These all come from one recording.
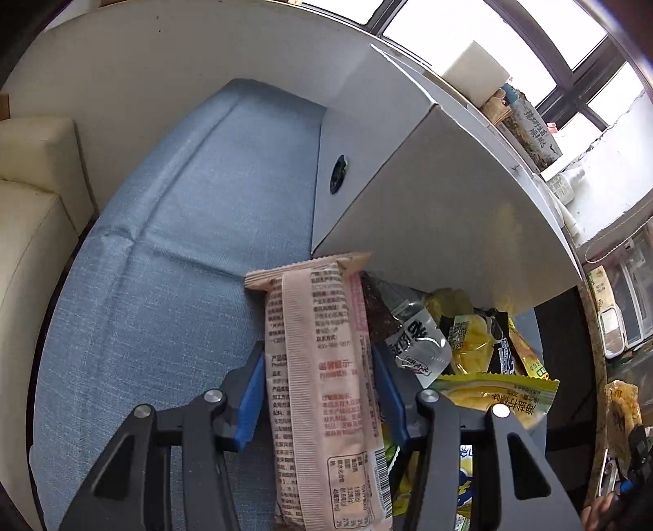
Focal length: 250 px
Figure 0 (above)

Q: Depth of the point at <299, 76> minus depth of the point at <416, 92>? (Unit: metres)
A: 0.177 metres.
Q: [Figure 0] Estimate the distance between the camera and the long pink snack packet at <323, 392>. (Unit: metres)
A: 0.093 metres.
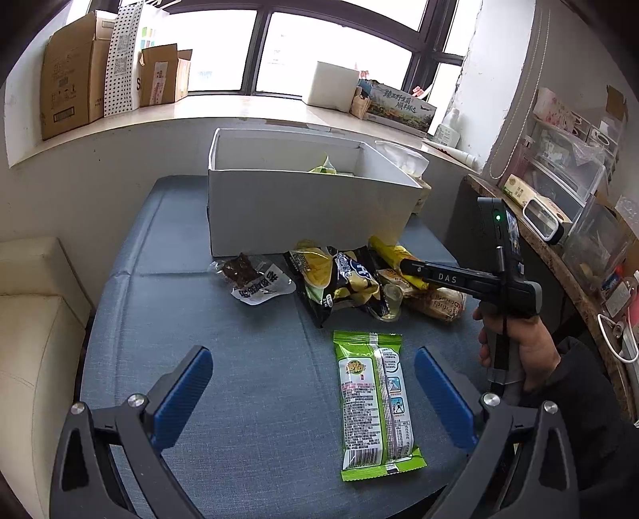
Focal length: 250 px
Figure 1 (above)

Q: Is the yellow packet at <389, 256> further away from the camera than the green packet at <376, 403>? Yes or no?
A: Yes.
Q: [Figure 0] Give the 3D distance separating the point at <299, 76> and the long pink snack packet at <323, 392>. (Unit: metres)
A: 0.369 metres.
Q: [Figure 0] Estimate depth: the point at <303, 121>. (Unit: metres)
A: 0.248 metres.
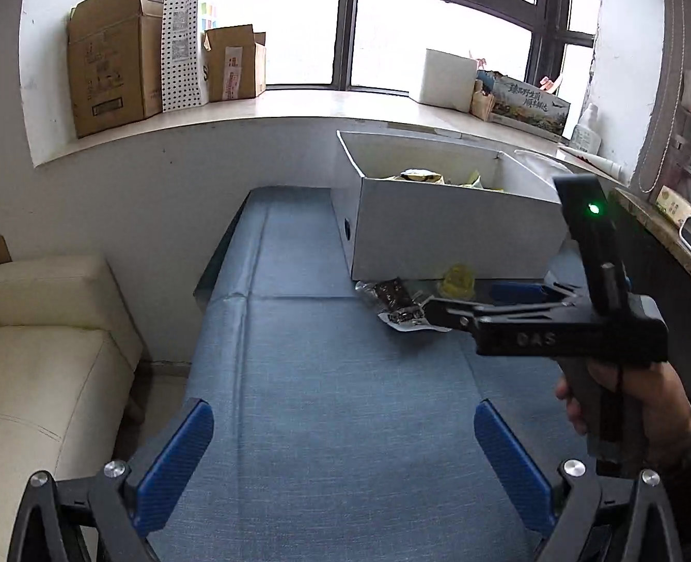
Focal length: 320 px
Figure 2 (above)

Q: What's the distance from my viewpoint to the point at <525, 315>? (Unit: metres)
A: 0.155 metres.
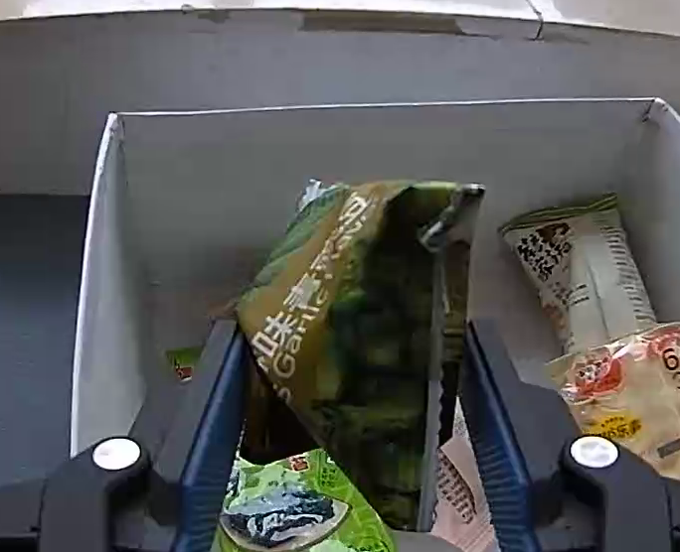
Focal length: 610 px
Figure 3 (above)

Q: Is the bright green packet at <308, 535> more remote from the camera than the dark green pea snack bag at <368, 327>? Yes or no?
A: Yes.
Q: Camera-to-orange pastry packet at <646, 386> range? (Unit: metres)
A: 0.247 metres.
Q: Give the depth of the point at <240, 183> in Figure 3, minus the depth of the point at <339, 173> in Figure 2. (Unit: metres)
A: -0.133 metres.
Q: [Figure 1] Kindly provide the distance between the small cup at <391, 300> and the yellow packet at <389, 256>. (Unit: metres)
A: 0.077 metres.
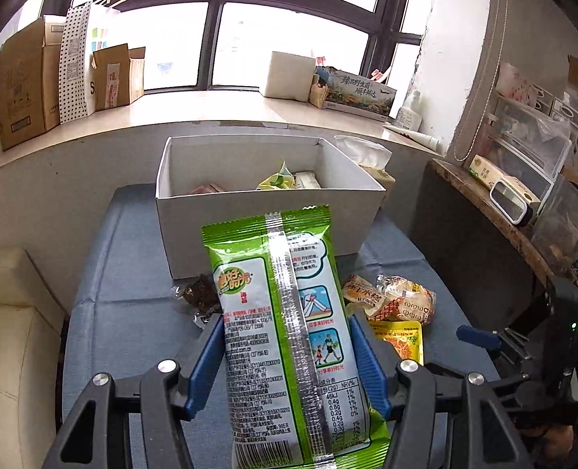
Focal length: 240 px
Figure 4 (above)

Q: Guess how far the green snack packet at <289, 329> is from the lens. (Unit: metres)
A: 0.101 metres.
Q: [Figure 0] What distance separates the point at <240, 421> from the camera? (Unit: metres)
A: 0.069 metres.
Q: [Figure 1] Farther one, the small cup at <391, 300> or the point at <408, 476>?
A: The small cup at <391, 300>.
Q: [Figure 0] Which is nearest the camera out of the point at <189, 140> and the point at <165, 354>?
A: The point at <165, 354>.
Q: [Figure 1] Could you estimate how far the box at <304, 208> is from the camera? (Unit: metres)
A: 0.285 metres.
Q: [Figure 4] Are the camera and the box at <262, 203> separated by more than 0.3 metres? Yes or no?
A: No.
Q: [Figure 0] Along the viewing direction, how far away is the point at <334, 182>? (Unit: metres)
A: 0.148 metres.
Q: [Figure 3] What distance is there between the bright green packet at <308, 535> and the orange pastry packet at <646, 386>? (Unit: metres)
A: 0.160 metres.
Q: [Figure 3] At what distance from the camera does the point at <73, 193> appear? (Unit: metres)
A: 0.372 metres.
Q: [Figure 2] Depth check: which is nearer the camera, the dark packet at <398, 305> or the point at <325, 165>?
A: The dark packet at <398, 305>.
